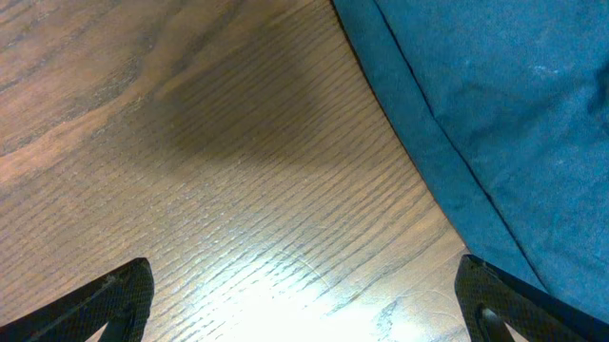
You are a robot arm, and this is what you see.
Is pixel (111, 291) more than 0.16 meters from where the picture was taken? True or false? false
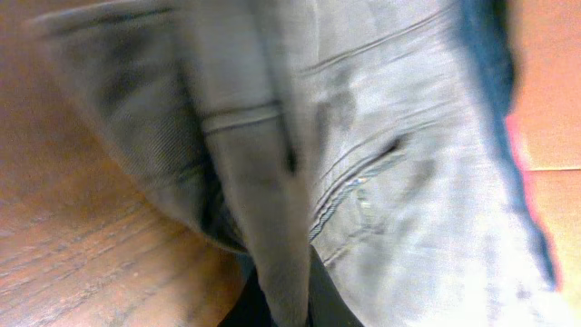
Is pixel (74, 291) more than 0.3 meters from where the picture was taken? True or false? false
